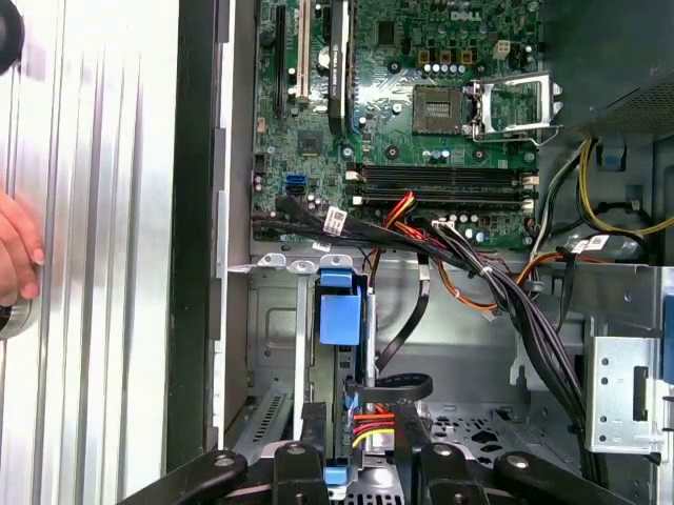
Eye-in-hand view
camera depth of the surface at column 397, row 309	377 mm
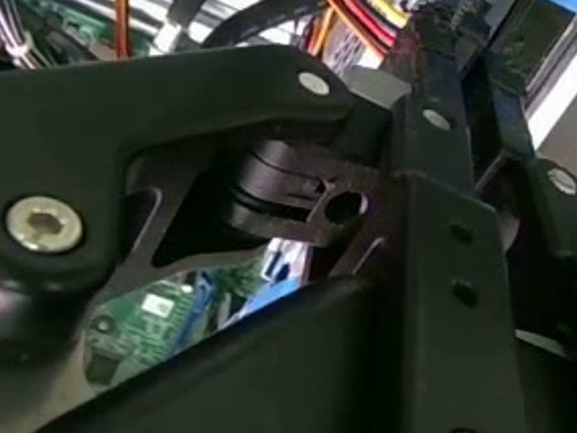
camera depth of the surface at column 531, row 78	167 mm
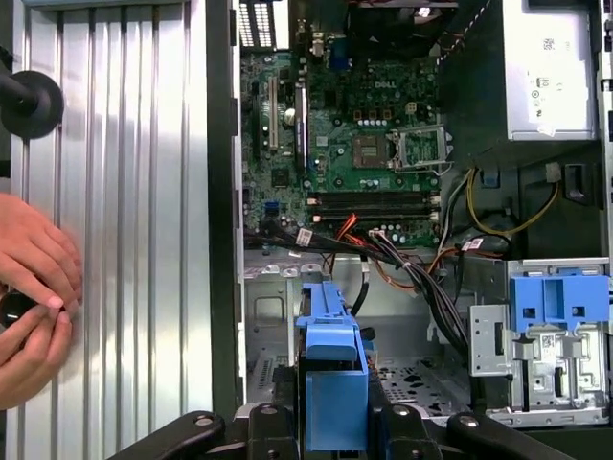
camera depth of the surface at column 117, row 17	477 mm
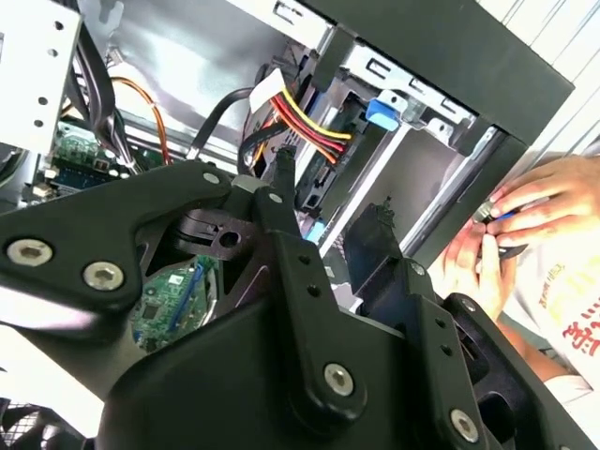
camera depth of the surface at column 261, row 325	75 mm
